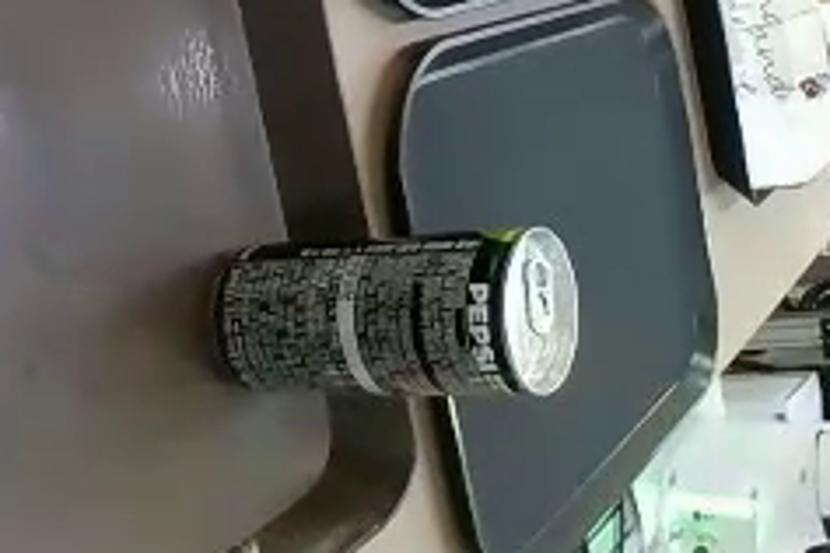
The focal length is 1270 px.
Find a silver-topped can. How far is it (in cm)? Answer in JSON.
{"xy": [418, 313], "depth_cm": 38.0}
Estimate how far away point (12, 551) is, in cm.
34.0
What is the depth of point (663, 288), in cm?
77.8
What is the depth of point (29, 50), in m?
0.366
